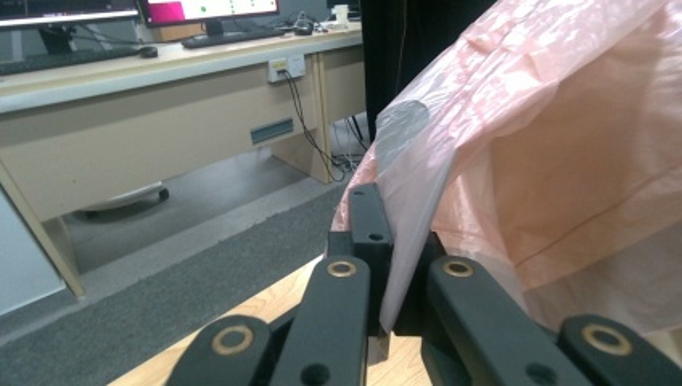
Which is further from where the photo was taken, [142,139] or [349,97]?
[349,97]

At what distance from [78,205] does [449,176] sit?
1.43 m

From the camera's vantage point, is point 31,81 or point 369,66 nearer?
point 31,81

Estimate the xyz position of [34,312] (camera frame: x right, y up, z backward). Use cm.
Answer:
(-102.7, -40.3, -115.8)

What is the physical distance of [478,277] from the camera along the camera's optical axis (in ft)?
0.22

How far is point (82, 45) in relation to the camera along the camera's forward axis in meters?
1.46

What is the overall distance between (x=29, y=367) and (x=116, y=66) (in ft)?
3.12

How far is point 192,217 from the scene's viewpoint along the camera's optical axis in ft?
5.42

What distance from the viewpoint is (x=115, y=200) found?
164.2 centimetres

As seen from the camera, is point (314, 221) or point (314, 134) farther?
point (314, 134)

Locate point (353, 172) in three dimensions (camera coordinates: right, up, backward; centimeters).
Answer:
(6.4, 10.7, -192.6)

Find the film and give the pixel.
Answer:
(515, 161)

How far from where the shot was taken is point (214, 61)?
4.081 feet

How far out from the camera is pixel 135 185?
1.26 meters

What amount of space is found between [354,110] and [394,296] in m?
1.78

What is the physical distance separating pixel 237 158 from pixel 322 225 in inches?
37.38

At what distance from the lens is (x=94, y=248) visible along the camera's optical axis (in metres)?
1.48

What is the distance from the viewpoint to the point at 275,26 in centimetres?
172.9
